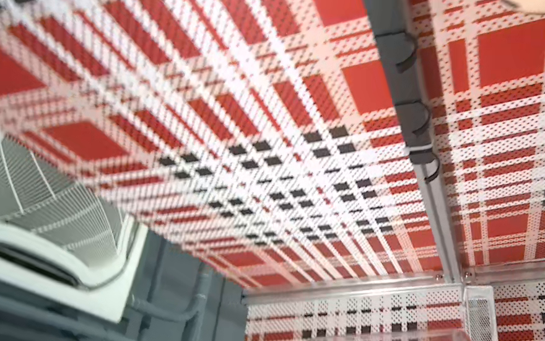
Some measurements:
Prompt: Say the depth of the spot at pixel (x=357, y=272). [millimetres] No need to be exact. Don't use digits.
Response: Eight hundred ninety-nine millimetres

Prompt: Compute the depth of the spot at pixel (x=492, y=274) in camera coordinates. [millimetres] No need to be exact. Don't use digits.
Response: Seven hundred eighty millimetres

Prompt: distance camera the spot at pixel (x=127, y=98)
[millimetres] No need to be exact. Don't use digits.
Response: Five hundred forty-six millimetres

